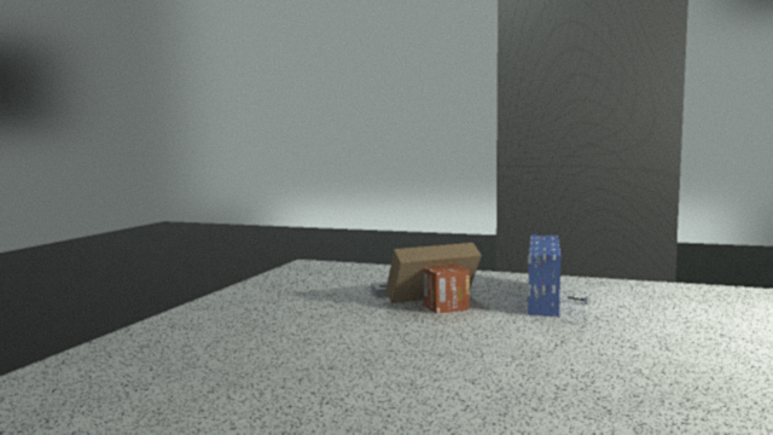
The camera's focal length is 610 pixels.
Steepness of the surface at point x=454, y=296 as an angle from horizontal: 90°
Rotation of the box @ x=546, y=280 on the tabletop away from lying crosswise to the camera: 76°
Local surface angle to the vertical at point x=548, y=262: 1°
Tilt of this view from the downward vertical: 83°
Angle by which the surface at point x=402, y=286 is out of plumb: 29°
